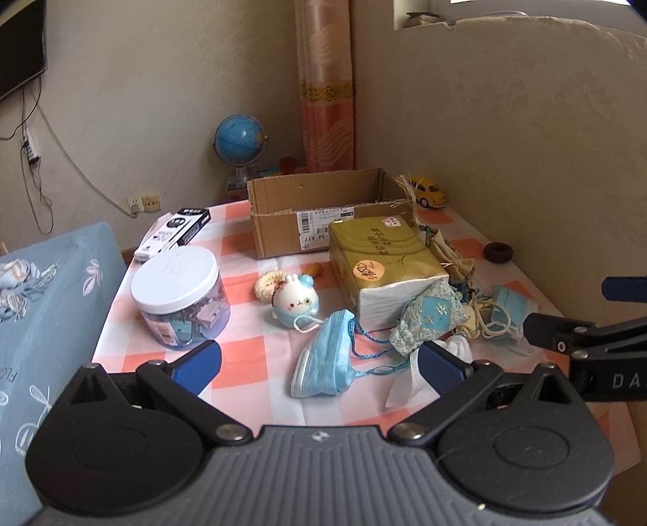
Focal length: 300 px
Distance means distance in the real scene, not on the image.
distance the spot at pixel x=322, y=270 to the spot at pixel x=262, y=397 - 188 millimetres
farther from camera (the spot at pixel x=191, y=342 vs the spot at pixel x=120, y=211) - the spot at pixel x=120, y=211
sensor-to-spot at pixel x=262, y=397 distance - 245 millimetres
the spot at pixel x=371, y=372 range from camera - 260 millimetres
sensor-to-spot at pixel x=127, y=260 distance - 1362 millimetres
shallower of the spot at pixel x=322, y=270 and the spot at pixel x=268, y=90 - the spot at pixel x=322, y=270
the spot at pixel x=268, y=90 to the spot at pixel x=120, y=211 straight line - 912 millimetres
